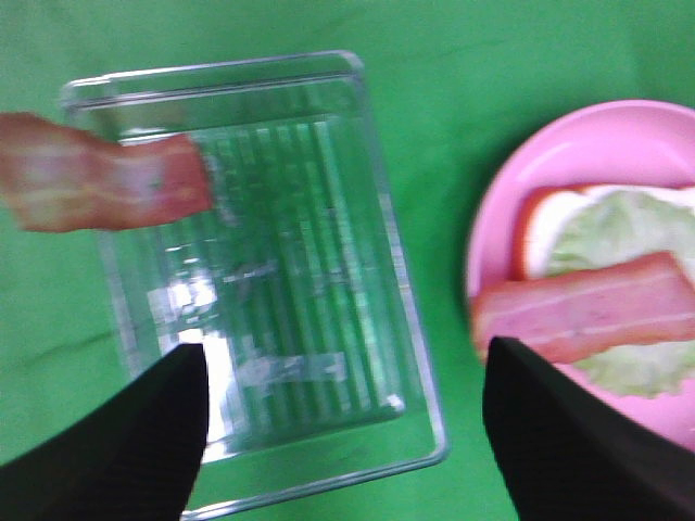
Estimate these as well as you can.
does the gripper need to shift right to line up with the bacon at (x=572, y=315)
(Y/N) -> Y
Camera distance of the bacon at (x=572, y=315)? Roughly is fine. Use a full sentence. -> The bacon at (x=572, y=315) has a depth from the camera of 11in.
